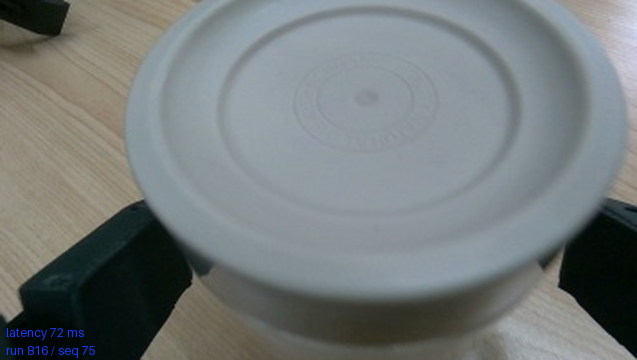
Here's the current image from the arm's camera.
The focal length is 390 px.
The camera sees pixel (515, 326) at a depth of 11.8 centimeters.
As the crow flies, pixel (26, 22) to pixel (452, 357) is 27.1 centimeters.
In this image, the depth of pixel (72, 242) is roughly 15.3 centimeters.
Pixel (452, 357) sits 11.4 centimeters from the camera.
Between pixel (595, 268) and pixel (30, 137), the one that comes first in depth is pixel (595, 268).
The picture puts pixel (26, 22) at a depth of 22.6 centimeters.
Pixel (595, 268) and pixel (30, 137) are 22.7 centimeters apart.
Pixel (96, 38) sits 23.6 centimeters from the camera.
